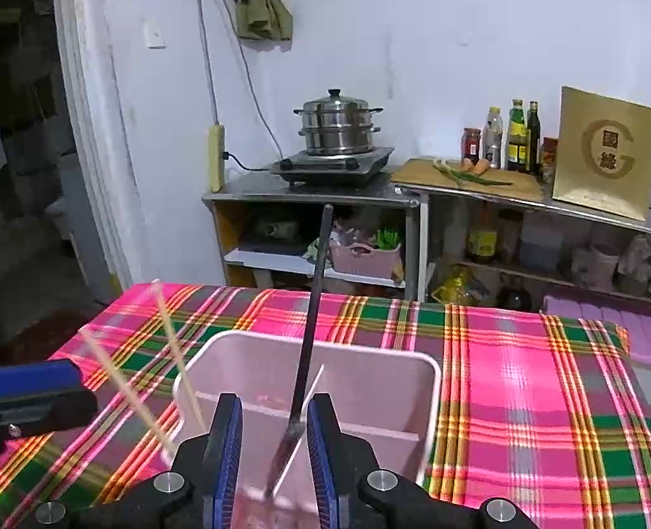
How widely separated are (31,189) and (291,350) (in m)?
2.902

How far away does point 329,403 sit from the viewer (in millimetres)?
113

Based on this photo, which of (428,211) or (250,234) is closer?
(428,211)

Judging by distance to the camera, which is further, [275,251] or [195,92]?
[275,251]

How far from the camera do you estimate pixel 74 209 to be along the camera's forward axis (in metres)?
1.647

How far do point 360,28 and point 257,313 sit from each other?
1.289 m

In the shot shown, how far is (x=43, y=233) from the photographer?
233.1 cm

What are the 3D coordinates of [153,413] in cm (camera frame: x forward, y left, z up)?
(36.3, 17.9, -15.6)

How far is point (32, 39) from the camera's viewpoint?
6.109 feet

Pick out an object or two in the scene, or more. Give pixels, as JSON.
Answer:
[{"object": "dark chopstick", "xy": [309, 340]}]

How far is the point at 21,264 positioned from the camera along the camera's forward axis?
2184 millimetres

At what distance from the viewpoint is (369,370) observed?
0.771 feet

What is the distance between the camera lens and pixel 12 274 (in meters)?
2.112

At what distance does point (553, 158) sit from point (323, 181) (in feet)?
2.674

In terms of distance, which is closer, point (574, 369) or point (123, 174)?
point (574, 369)

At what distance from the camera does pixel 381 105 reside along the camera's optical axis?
4.702 ft

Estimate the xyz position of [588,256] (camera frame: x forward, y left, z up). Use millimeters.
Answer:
(1183, -953, 59)

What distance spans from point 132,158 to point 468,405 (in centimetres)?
108.4
